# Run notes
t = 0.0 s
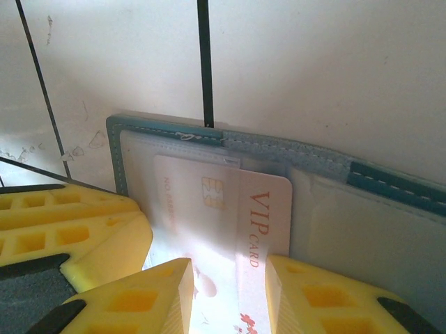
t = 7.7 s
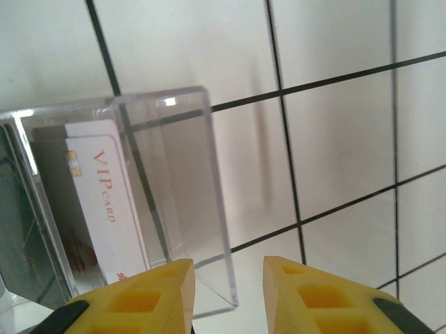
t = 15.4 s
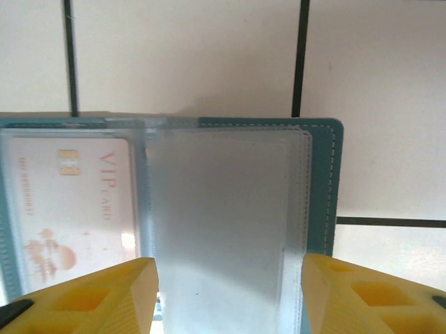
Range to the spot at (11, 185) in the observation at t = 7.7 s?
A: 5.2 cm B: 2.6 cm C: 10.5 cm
C: 10.5 cm
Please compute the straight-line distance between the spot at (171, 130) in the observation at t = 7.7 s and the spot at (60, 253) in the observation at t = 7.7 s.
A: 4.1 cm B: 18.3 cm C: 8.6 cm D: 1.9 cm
C: 8.6 cm
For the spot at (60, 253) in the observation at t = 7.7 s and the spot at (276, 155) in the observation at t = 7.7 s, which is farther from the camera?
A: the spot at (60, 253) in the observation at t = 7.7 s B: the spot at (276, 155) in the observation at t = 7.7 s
B: the spot at (276, 155) in the observation at t = 7.7 s
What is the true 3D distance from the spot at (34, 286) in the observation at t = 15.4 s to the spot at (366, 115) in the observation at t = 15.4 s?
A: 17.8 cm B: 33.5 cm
A: 17.8 cm
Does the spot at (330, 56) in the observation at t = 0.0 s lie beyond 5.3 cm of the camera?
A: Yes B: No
A: Yes
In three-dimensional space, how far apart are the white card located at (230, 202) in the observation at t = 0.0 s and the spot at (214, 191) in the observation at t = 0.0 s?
0.7 cm.
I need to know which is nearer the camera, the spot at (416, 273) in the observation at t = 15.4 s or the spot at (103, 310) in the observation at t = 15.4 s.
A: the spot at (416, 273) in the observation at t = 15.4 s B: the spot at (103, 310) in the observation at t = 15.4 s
B: the spot at (103, 310) in the observation at t = 15.4 s
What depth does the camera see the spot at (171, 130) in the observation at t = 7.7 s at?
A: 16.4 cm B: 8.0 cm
A: 16.4 cm
